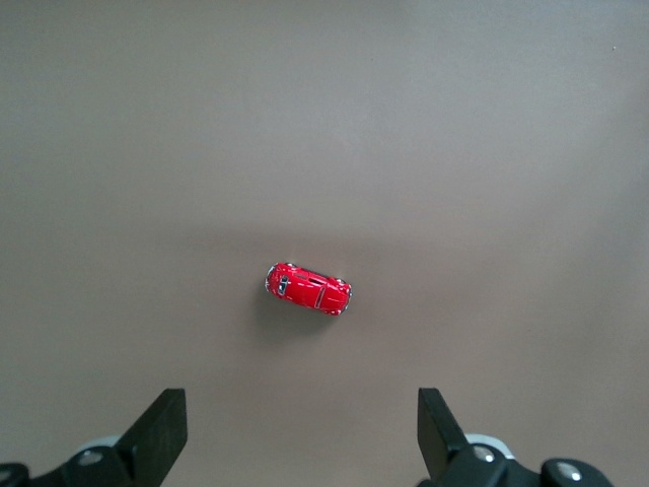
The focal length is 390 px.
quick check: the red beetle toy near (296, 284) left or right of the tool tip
left
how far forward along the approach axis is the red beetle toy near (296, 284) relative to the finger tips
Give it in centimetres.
30.9
